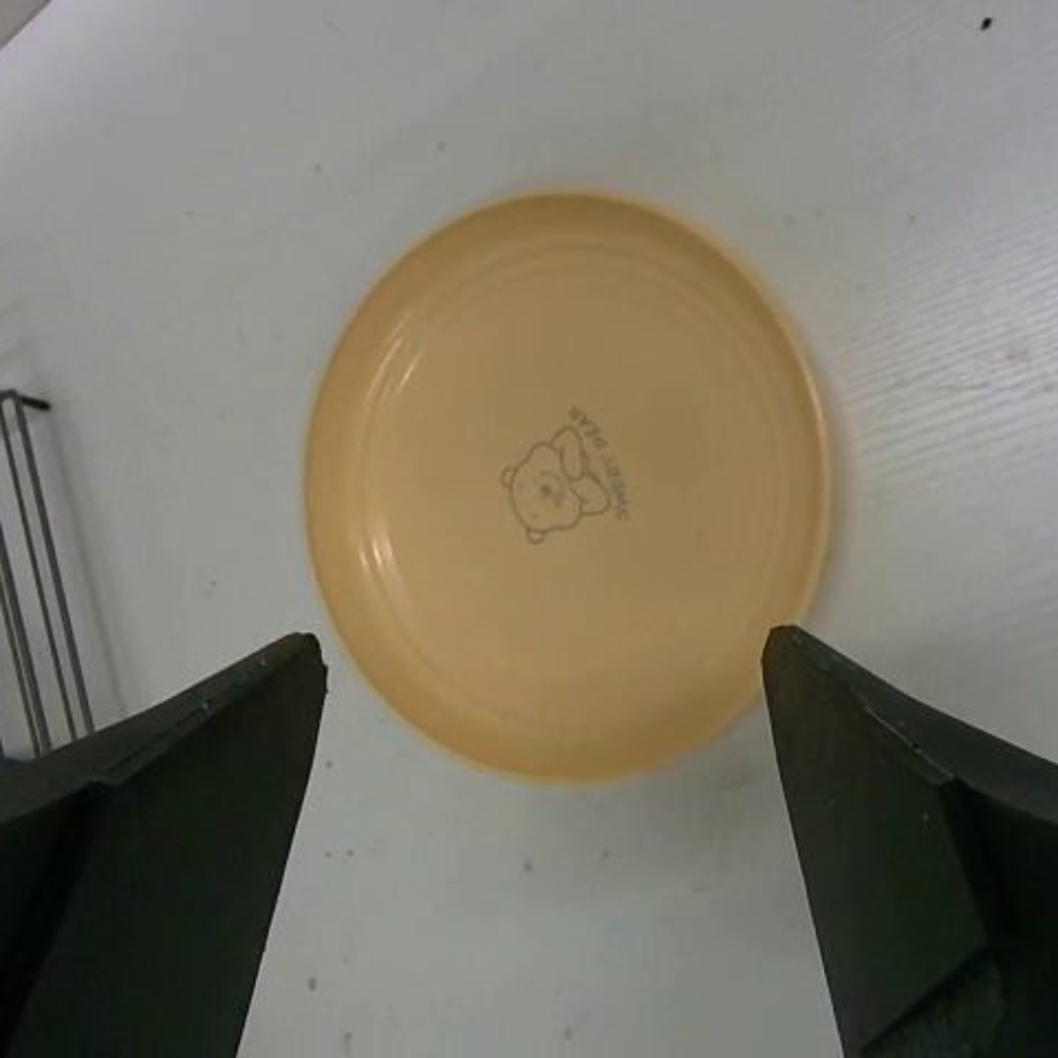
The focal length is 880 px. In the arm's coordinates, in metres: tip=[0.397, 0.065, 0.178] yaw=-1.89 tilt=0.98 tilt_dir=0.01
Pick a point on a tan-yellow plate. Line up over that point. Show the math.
Tan-yellow plate: at (565, 457)
Going straight down, the gripper lands at: (750, 608)
Offset right in the image ≈ -0.062 m
Offset up in the image ≈ 0.050 m
Image right, in the arm's axes = (cos(yaw), sin(yaw)) = (cos(-1.89), sin(-1.89)) = (-0.314, -0.949)
Image up, in the arm's axes = (-sin(yaw), cos(yaw)) = (0.949, -0.314)
Move = offset right × image right + offset up × image up = -0.062 × (-0.314, -0.949) + 0.050 × (0.949, -0.314) = (0.067, 0.043) m
Target = tip + move = (0.397, 0.065) + (0.067, 0.043) = (0.464, 0.108) m
Distance to move = √(0.067² + 0.043²) = 0.080 m
Already lined up (within 0.02 m)? 0.080 ≥ 0.02, so no
